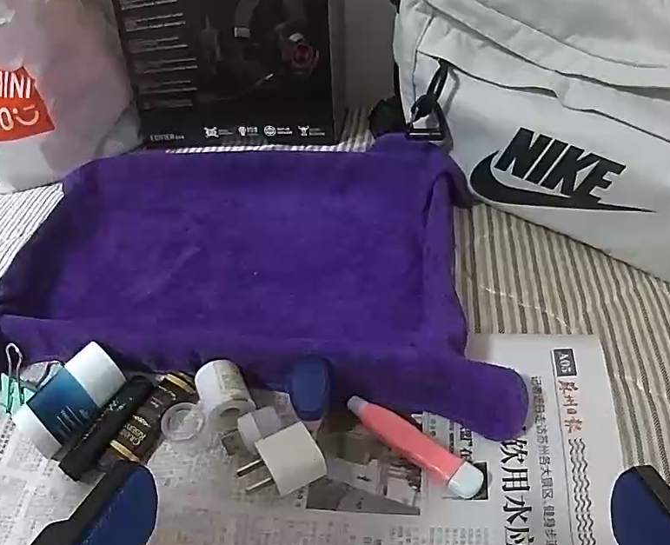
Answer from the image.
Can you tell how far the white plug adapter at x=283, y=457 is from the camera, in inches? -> Its depth is about 10.2 in.
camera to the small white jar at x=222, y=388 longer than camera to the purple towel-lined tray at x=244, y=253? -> no
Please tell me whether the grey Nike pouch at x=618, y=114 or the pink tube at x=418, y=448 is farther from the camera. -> The grey Nike pouch is deeper.
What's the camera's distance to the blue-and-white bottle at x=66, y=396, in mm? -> Maybe 289 mm.
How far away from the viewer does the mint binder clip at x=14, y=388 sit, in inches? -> Maybe 12.2 in.
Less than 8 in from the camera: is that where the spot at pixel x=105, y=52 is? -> no
